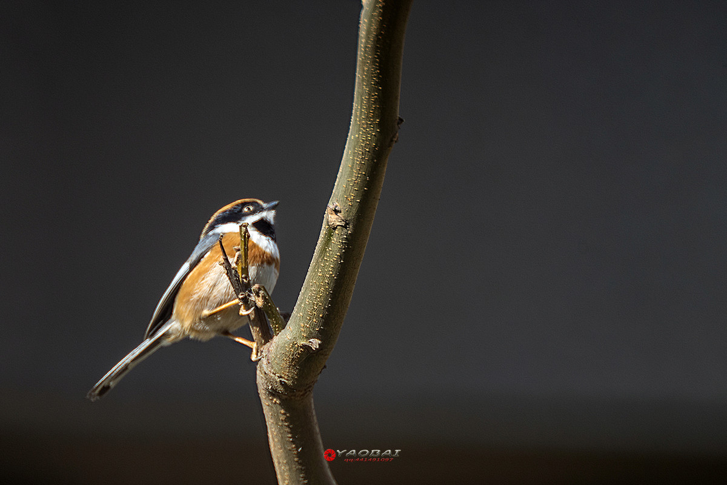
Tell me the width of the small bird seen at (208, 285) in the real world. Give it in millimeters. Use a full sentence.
The small bird seen at (208, 285) has a width of 39mm.
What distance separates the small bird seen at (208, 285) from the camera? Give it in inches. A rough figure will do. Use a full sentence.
The depth of the small bird seen at (208, 285) is 12in.
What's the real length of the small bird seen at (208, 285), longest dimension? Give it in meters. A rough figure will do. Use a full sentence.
The longest side of the small bird seen at (208, 285) is approximately 0.10m.
